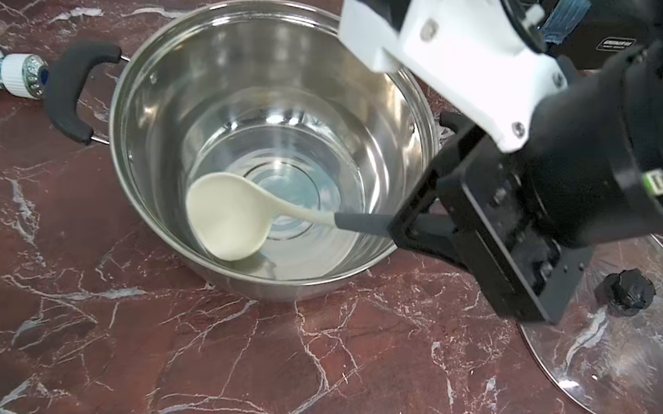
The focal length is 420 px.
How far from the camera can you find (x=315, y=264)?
0.422 m

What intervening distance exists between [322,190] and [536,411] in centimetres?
30.0

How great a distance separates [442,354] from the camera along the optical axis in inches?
15.97

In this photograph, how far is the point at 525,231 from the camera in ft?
0.495

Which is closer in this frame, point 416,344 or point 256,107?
point 416,344

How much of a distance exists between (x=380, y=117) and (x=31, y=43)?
15.12 inches

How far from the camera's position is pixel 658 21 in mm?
100

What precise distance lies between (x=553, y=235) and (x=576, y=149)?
0.108 feet

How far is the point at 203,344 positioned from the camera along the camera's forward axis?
374 mm

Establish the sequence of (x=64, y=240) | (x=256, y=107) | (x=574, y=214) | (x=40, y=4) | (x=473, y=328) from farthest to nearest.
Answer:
(x=40, y=4) > (x=256, y=107) > (x=473, y=328) > (x=64, y=240) > (x=574, y=214)

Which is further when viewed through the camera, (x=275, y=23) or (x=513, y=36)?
(x=275, y=23)

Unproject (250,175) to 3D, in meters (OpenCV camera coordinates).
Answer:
(-0.084, -0.030, 0.455)

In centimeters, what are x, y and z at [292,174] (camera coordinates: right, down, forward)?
(-4.2, -3.2, 46.7)

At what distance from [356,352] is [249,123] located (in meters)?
0.245

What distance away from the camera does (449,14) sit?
163mm

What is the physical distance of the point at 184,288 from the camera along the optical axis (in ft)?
1.289

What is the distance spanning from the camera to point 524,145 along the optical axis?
0.507 feet

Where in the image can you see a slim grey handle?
(364, 223)
